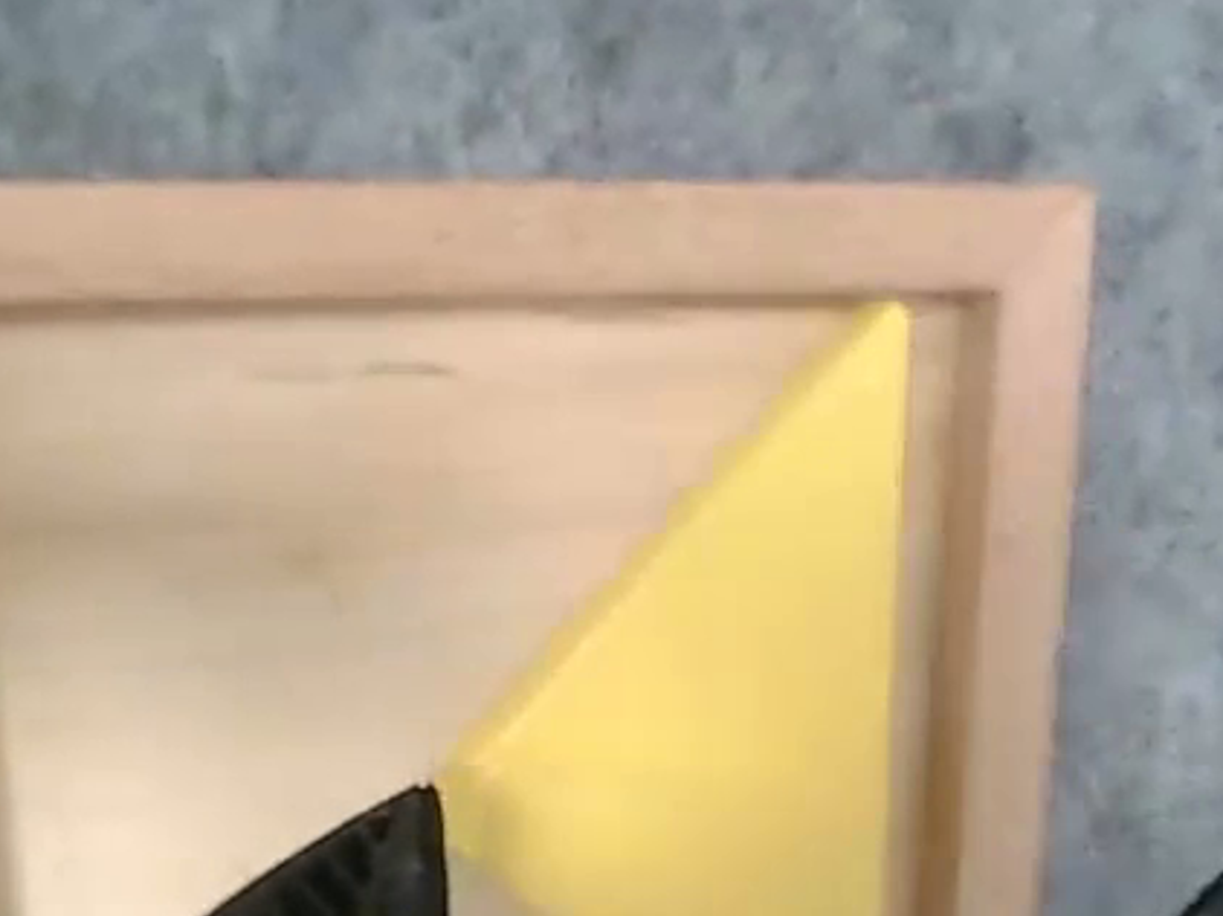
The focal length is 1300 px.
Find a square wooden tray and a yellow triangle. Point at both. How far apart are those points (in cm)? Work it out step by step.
Square wooden tray: pixel (195, 494), depth: about 13.2 cm
Yellow triangle: pixel (679, 784), depth: about 14.3 cm
Offset across the image: about 5.8 cm
Depth offset = 14.3 - 13.2 = 1.1 cm
Total distance = sqrt(offset across the image^2 + depth offset^2) = sqrt(5.8^2 + 1.1^2) = 5.9 cm
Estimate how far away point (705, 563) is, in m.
0.14
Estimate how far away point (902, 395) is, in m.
0.14
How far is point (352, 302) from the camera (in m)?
0.13
